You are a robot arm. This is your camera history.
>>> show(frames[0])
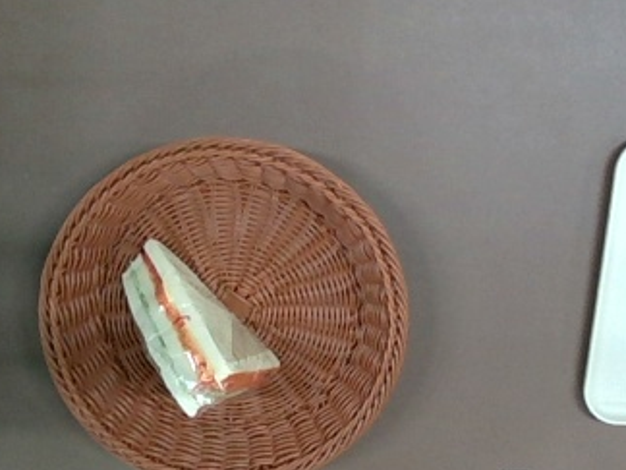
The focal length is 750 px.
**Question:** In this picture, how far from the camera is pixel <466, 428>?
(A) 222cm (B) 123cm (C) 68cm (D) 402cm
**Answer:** C

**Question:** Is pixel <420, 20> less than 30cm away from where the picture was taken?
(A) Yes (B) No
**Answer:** B

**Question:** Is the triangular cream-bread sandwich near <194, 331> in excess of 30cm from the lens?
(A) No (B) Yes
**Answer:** B

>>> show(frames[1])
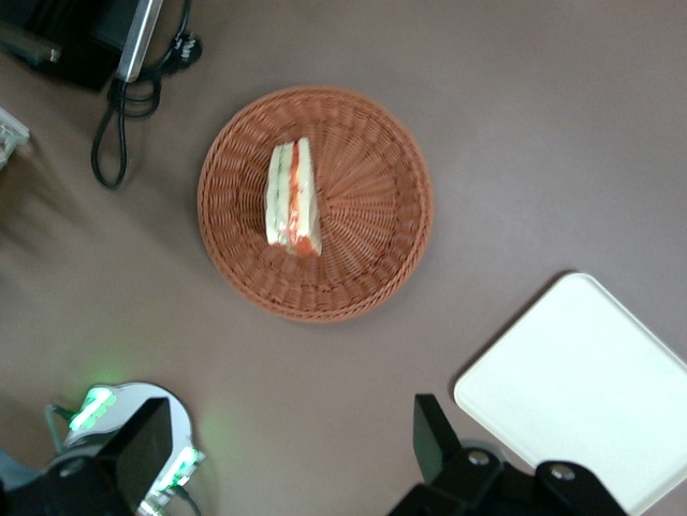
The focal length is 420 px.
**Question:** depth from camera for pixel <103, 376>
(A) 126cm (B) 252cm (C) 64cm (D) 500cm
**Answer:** C

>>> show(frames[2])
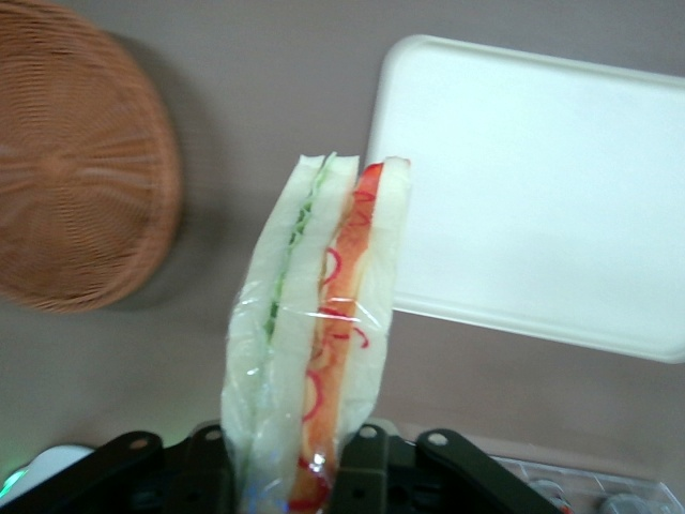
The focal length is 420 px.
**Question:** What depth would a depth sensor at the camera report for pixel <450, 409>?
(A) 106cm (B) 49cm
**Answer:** B

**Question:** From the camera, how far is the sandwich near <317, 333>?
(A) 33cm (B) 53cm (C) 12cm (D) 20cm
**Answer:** C

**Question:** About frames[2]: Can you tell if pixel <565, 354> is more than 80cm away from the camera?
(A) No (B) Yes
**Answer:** A

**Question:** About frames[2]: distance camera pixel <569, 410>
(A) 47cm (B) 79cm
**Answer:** A

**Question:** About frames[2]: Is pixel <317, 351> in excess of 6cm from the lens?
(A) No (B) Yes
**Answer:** B

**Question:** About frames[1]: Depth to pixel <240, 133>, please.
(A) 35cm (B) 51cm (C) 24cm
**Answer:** B

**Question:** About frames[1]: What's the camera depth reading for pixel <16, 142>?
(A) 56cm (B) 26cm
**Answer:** A

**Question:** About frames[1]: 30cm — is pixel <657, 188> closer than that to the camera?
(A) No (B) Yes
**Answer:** A

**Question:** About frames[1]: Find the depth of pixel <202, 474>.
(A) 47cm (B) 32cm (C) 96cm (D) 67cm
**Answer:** D

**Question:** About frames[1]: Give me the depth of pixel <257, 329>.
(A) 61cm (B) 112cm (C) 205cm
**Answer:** A

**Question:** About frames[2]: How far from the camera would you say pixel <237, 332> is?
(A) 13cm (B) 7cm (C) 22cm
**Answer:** A

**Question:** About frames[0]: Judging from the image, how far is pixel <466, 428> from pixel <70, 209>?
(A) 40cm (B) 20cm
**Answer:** A

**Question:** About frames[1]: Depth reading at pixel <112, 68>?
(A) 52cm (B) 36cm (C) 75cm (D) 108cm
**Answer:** A

